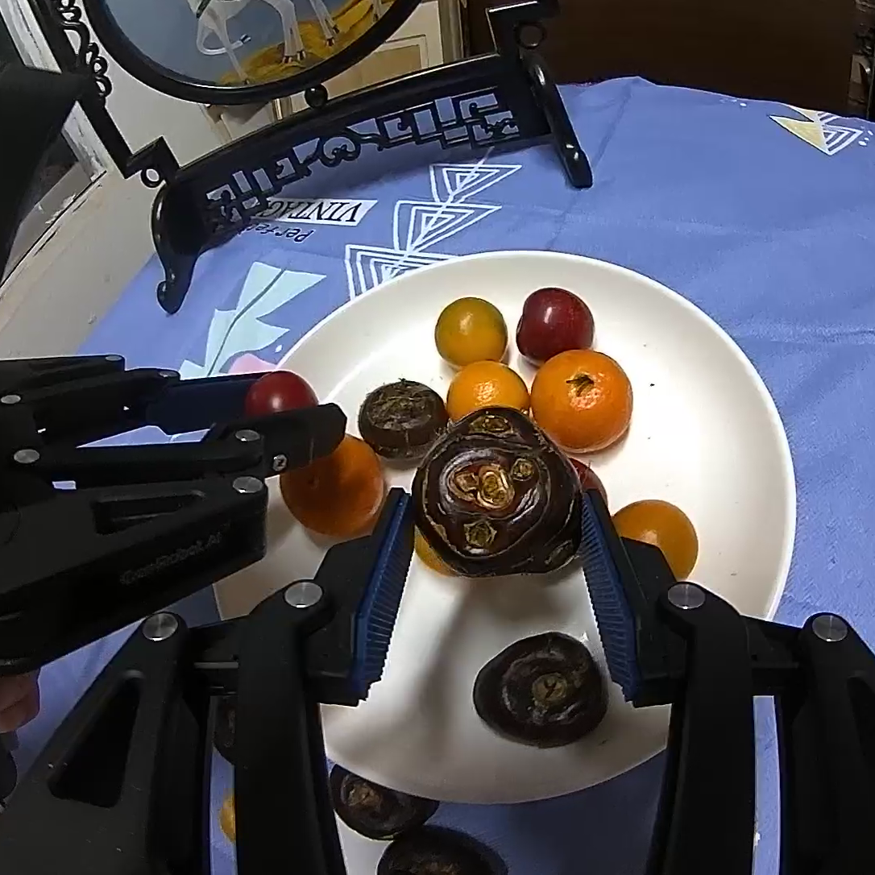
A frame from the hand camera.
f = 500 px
[request] Consider the dark brown knobbly fruit near x=495, y=495. Is the white plate near x=706, y=444 to its right or its left in the image?
[reply] Right
[request] For the white plate near x=706, y=444, the stationary target, which direction must the black ornate stand near x=500, y=98 be moved horizontally in the image?
[reply] Right
[request] For grasp planning: is the width of the dark brown knobbly fruit near x=495, y=495 more than 2 centimeters?
[reply] Yes
[request] To reach the black ornate stand near x=500, y=98 in this image, which way should the white plate near x=706, y=444 go vertically?
[reply] Up
[request] The dark brown knobbly fruit near x=495, y=495 stays put; to reach it, must the black ornate stand near x=500, y=98 move farther from the camera or closer to it?
[reply] Closer
[request] To get the white plate near x=706, y=444 over to the black ornate stand near x=500, y=98, would it have to move closer to the camera or farther from the camera?
[reply] Farther
[request] Relative to the photo, should the dark brown knobbly fruit near x=495, y=495 be pushed down or up so it arrives at the black ornate stand near x=500, y=98?
[reply] Up
